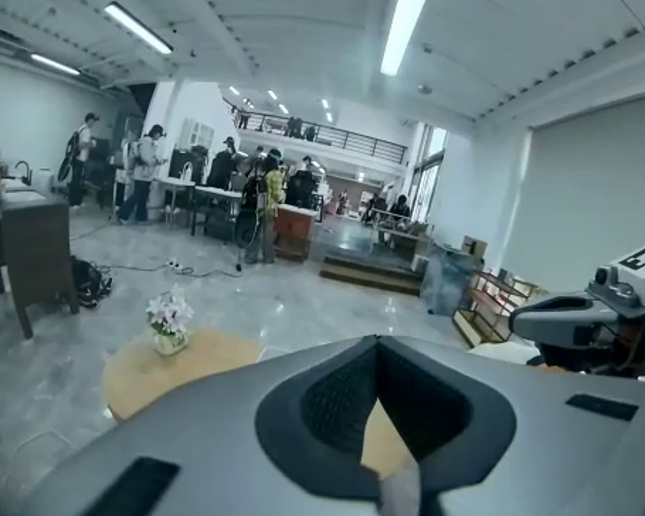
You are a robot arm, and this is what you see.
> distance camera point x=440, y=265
I'd estimate 243.1 cm.
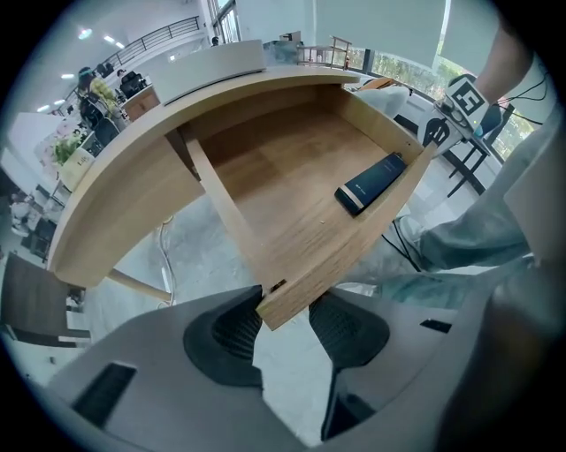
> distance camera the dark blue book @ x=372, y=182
I'd estimate 17.2 cm.
